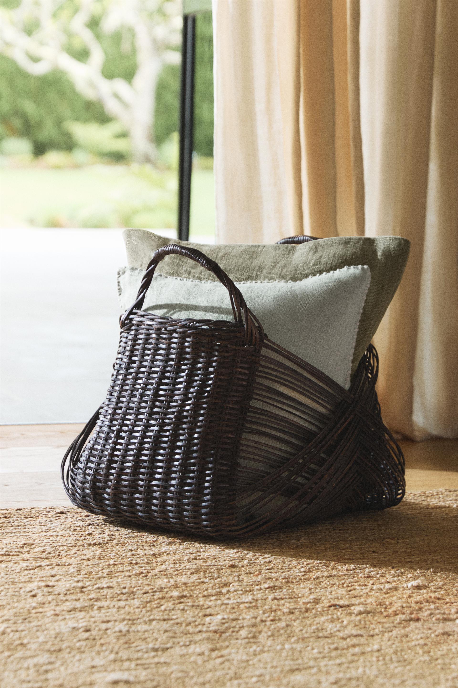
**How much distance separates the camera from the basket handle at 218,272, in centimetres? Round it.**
151cm.

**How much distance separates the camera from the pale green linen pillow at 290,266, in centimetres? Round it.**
164cm.

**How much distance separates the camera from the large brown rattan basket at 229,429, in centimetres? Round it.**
151cm.

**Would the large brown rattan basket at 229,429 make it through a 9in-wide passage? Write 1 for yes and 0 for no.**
0

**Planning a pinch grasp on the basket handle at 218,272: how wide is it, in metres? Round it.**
0.19m.

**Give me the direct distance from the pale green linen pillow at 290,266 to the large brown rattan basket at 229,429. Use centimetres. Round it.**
29cm.

